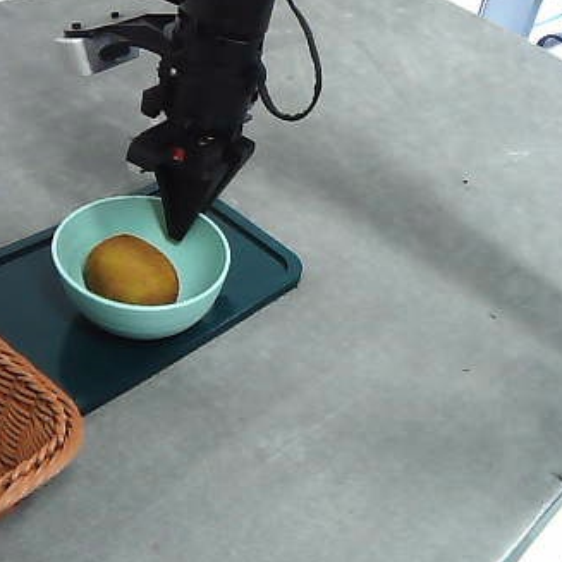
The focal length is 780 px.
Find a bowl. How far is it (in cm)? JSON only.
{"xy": [198, 256], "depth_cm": 57.9}
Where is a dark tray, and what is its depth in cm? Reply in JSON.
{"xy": [7, 286], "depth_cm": 57.1}
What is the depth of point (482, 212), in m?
0.746
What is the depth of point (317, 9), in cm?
99.4
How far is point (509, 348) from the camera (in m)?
0.620
